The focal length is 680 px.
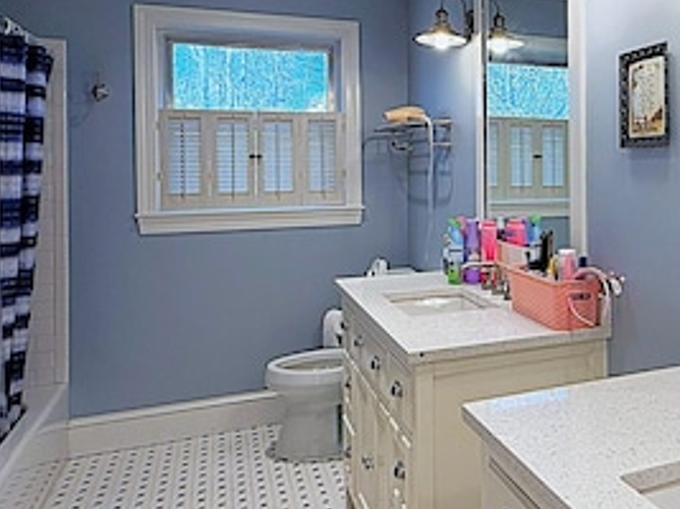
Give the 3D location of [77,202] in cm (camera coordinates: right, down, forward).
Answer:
(-118, -28, 365)

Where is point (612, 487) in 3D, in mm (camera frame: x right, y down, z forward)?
(393, 334, 960)

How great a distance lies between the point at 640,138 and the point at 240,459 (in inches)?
101

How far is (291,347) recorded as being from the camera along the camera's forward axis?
3.91m

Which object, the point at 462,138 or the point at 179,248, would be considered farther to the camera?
the point at 179,248

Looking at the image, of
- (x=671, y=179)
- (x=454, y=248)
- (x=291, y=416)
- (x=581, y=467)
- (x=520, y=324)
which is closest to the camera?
(x=581, y=467)

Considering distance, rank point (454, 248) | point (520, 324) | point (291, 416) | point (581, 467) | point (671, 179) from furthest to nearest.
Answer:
point (291, 416), point (454, 248), point (520, 324), point (671, 179), point (581, 467)

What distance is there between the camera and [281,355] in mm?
3911

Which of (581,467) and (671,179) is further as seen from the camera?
(671,179)

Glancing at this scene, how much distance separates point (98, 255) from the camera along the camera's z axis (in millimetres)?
3700

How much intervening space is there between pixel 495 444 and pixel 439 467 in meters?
0.59

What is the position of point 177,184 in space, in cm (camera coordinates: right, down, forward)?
(-77, -38, 374)

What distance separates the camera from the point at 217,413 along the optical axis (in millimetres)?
3869

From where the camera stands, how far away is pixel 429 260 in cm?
347

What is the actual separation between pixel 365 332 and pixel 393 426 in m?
0.39

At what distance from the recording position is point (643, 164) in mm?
1618

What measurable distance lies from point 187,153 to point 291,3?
95 centimetres

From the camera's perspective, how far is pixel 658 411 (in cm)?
120

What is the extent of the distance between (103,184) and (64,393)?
3.21 feet

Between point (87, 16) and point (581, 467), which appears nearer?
point (581, 467)

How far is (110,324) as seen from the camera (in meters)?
3.76

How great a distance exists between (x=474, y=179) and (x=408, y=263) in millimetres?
1102

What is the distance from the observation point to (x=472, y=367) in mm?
1741
